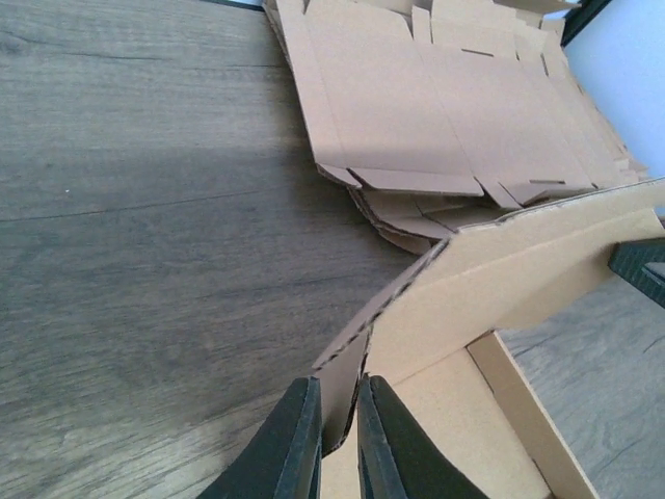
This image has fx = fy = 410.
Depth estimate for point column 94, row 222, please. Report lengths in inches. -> 9.4 in
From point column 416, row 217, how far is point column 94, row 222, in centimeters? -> 23.9 cm
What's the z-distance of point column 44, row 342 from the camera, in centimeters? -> 20.1 cm
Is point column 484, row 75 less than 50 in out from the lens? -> yes
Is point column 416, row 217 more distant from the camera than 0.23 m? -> yes
